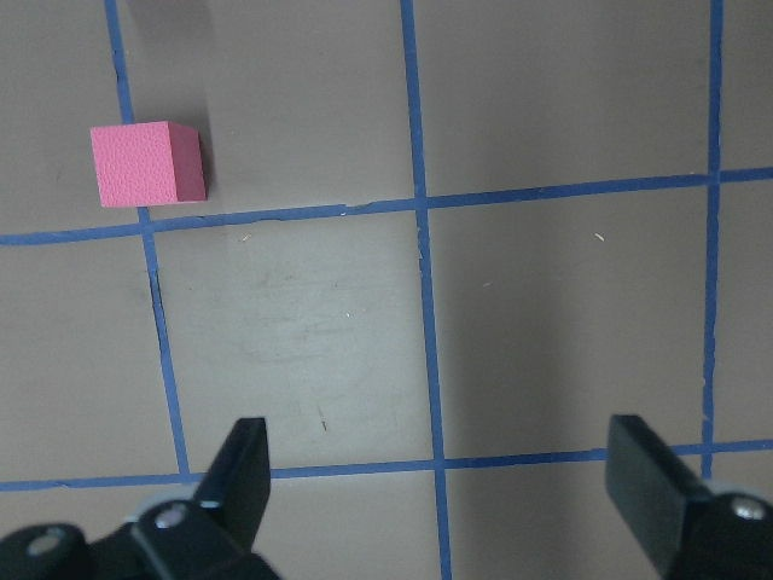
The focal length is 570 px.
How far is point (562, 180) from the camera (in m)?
0.466
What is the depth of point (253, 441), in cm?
12.9
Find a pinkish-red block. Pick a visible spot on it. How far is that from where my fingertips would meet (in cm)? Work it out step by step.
Where the fingertips would meet: at (437, 425), depth ≈ 15.9 cm
Pinkish-red block: at (146, 163), depth ≈ 42.5 cm
Forward = object depth - fingertip depth = 42.5 - 15.9 = 26.6 cm
Right of the fingertips ≈ -20.0 cm
Down from the fingertips ≈ -13.2 cm
Distance = √(forward² + right² + down²) = √(26.6² + (-20.0)² + (-13.2)²) = 35.8 cm
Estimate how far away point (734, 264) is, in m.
0.472
